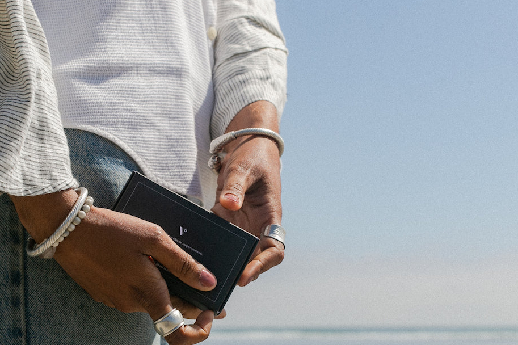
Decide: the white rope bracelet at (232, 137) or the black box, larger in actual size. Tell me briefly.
Larger one: the black box.

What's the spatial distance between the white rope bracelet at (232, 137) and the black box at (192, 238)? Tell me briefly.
About 13.2 centimetres.

